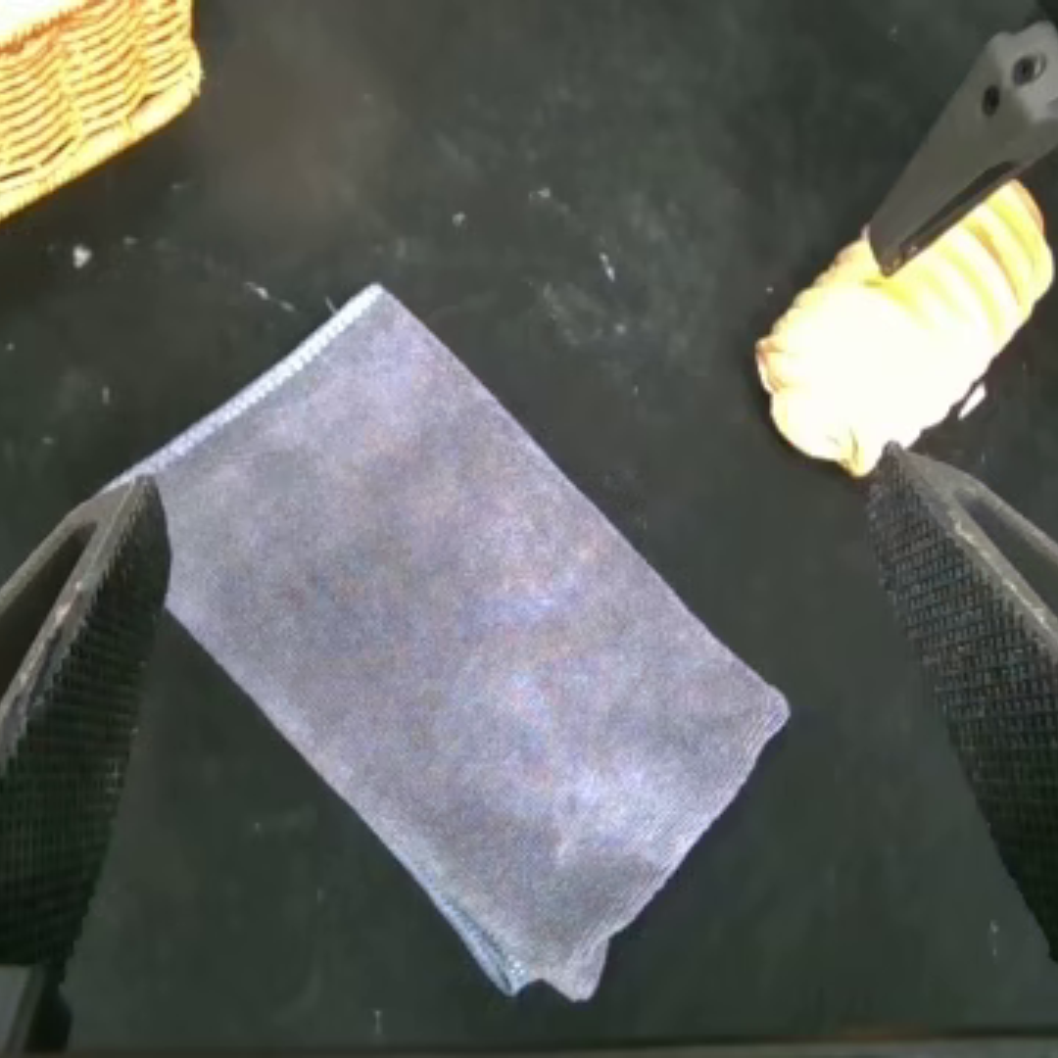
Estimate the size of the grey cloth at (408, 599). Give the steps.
Actual size ≈ 17.8 cm
Edges: (224, 408), (670, 872)
Size in pixels = √((670 - 224)² + (872 - 408)²) = 644 px
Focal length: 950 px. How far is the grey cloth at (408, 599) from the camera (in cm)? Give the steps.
Distance from the camera = focal length × actual size / size in pixels = 950 × 17.8 / 644 = 26.3 cm
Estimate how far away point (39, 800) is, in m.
0.081
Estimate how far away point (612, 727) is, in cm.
26.1
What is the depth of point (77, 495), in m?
0.263
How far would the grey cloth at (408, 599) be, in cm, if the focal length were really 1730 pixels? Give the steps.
Distance from the camera = focal length × actual size / size in pixels = 1730 × 17.8 / 644 = 47.8 cm
